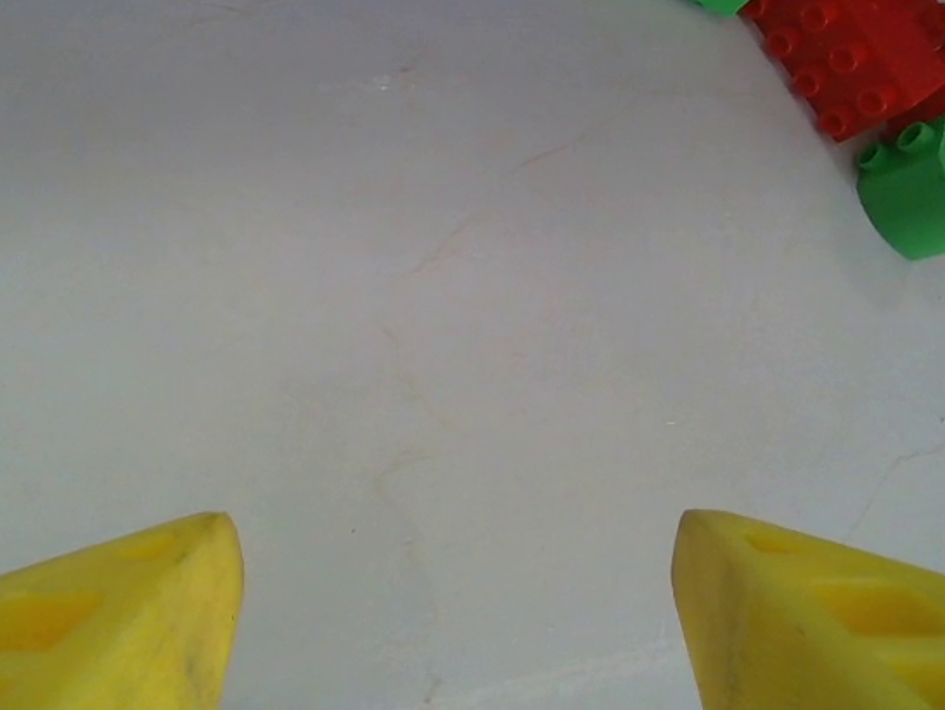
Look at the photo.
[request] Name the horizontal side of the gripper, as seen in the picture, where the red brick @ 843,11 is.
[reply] right
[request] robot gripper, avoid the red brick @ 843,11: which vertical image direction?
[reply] down
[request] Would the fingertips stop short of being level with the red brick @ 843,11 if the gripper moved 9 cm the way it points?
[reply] yes
